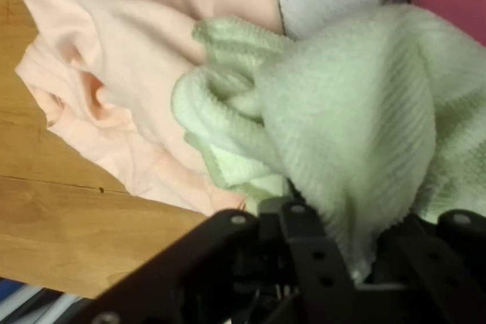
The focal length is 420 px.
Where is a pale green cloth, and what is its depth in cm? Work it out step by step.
Pixel: (366, 111)
Endpoints: (342, 21), (361, 275)
Size in the image = √((361 - 342)² + (275 - 21)²) = 255 px
True size ≈ 7.6 cm
Distance = focal length · true size / size in the image = 420 · 7.6 / 255 = 12.5 cm
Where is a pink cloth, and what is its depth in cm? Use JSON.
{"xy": [110, 54], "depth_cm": 20.4}
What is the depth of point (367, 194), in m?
0.120
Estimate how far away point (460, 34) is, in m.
0.131
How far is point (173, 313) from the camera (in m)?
0.089
